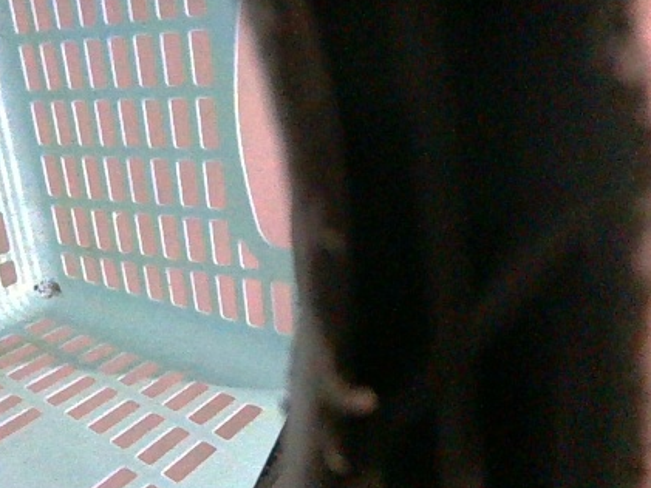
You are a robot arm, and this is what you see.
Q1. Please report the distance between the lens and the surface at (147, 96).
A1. 10.8 in from the camera.

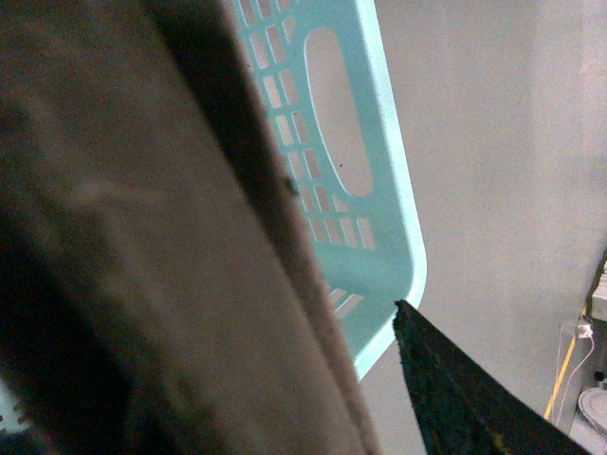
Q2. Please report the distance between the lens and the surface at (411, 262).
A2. 10.1 in from the camera.

